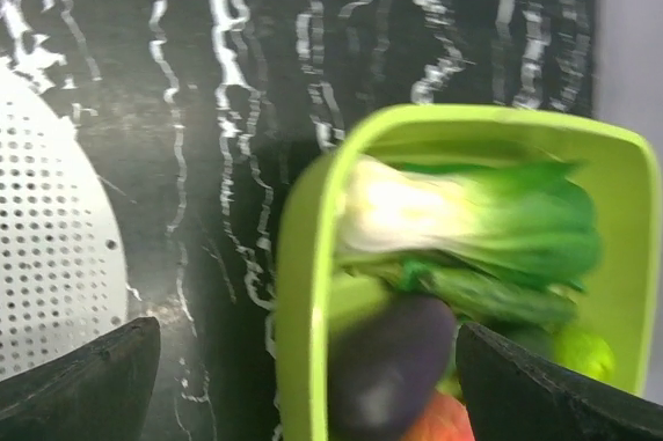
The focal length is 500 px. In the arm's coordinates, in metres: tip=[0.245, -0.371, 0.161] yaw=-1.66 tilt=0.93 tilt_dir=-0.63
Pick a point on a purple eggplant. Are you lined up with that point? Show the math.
Purple eggplant: pixel (392, 353)
Where the gripper would land, going straight down: (152, 281)
Gap right in the picture ≈ 0.110 m
Gap up in the picture ≈ -0.041 m
Picture right, in the arm's axes = (cos(yaw), sin(yaw)) = (cos(-1.66), sin(-1.66)) = (-0.089, -0.996)
Picture up, in the arm's axes = (-sin(yaw), cos(yaw)) = (0.996, -0.089)
Move = gap right × picture right + gap up × picture up = 0.110 × (-0.089, -0.996) + (-0.041) × (0.996, -0.089) = (-0.051, -0.106) m
New position = tip + move = (0.245, -0.371) + (-0.051, -0.106) = (0.194, -0.477) m
Distance to move = √((-0.051)² + (-0.106)²) = 0.118 m
Lined up (within 0.02 m)? 0.118 ≥ 0.02, so no
